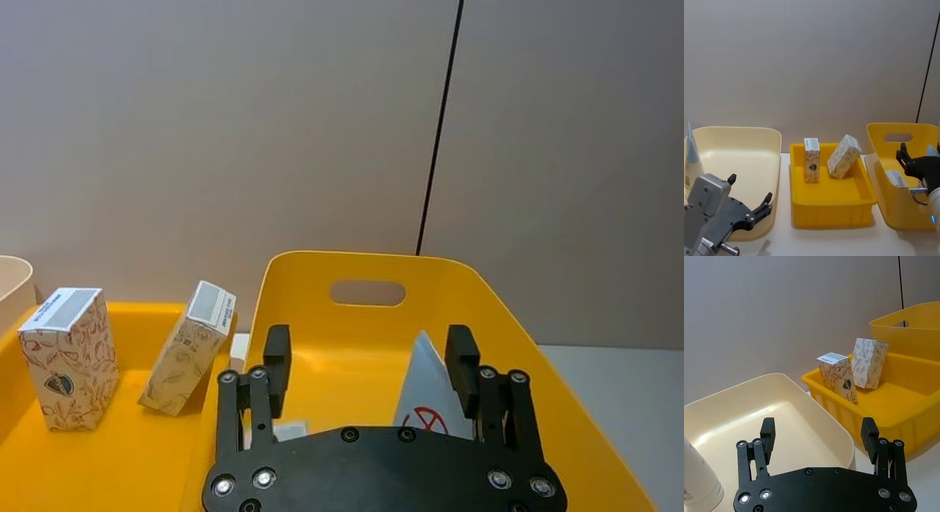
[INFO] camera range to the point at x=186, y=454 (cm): 33
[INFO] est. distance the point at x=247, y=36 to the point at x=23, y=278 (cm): 33
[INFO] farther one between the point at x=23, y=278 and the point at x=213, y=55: point at x=23, y=278
